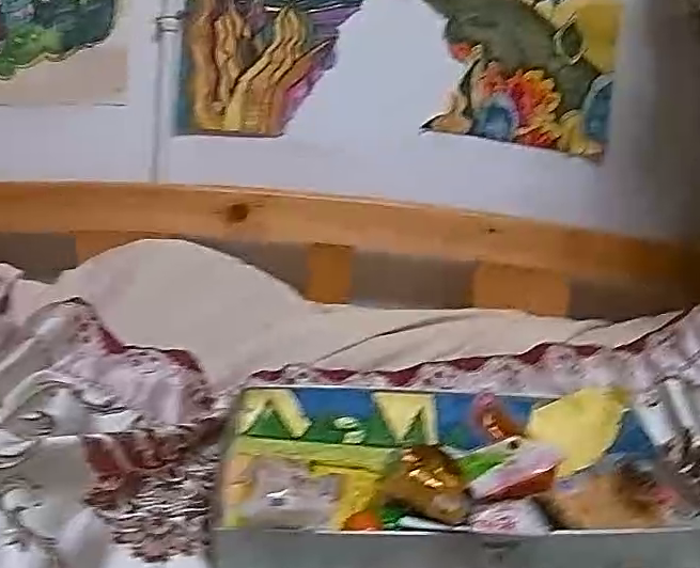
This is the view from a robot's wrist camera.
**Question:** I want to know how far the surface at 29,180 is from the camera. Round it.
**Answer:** About 85 cm

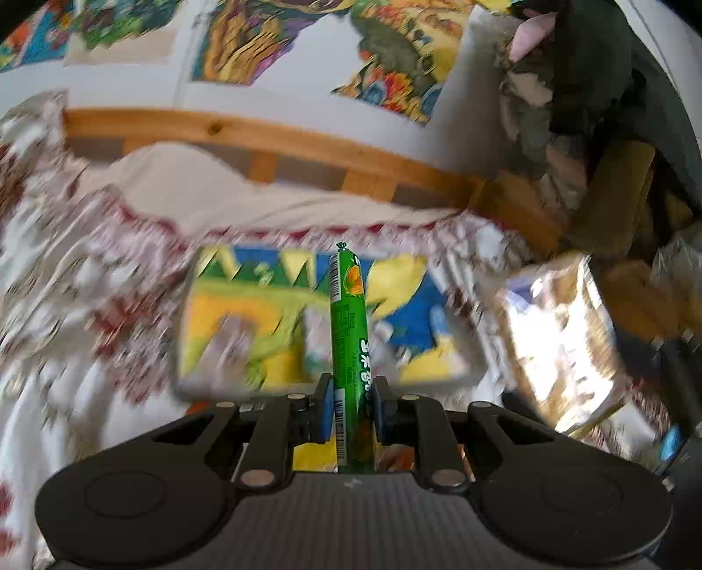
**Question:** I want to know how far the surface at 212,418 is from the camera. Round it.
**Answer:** About 8 cm

